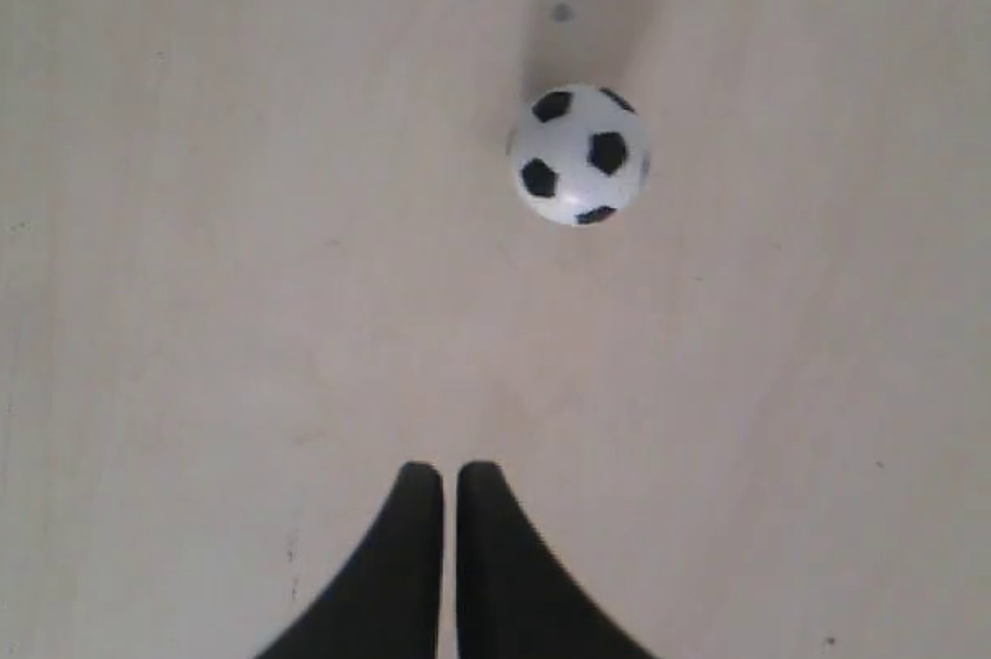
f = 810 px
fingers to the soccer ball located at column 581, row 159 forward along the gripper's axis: 0.08 m
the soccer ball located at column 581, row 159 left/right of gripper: right
